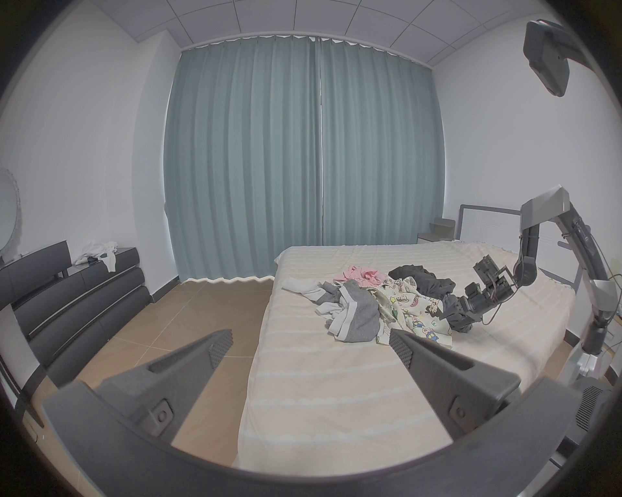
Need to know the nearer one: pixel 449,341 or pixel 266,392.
Pixel 266,392
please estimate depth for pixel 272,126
140.9cm
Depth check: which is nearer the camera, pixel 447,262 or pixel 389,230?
Pixel 447,262
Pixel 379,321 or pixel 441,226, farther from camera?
Pixel 441,226
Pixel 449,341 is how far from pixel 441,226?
192.3cm
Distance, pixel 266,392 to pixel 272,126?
191.3cm
